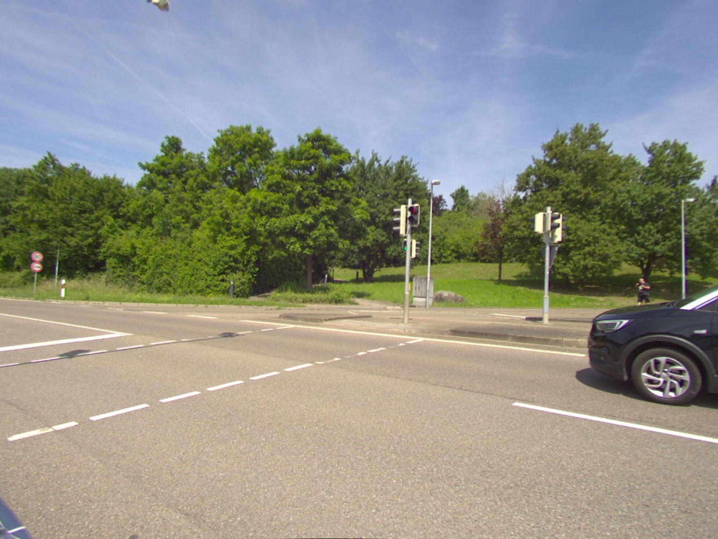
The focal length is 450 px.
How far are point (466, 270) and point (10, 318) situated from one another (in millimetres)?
44928

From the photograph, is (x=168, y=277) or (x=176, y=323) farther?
(x=168, y=277)

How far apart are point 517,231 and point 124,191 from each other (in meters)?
36.4

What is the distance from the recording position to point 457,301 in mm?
25276

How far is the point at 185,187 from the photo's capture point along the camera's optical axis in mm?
35651

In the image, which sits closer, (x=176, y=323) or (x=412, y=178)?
(x=176, y=323)

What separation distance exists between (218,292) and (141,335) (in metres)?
17.5

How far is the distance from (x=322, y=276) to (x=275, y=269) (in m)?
11.1

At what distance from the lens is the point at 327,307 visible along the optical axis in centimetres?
2329

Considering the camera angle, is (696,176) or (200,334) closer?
(200,334)

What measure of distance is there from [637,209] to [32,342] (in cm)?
3422

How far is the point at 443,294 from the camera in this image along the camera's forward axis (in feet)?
83.7

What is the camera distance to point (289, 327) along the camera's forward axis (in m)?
12.3

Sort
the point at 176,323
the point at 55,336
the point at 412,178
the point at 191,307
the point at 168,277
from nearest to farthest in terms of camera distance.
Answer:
the point at 55,336 < the point at 176,323 < the point at 191,307 < the point at 168,277 < the point at 412,178

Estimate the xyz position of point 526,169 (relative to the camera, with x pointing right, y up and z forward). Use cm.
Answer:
(1294, 756, 3554)

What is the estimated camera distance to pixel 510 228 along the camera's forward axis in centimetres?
3565

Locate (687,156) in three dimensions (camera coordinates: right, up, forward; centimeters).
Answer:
(2323, 780, 3306)

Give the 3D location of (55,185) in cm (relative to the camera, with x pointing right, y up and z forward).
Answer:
(-2657, 713, 3782)

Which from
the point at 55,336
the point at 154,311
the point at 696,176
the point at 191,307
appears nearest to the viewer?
the point at 55,336

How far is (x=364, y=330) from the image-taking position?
11753mm

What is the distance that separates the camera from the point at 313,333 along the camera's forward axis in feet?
36.2

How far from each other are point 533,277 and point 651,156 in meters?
15.6

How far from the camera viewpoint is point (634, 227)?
1258 inches
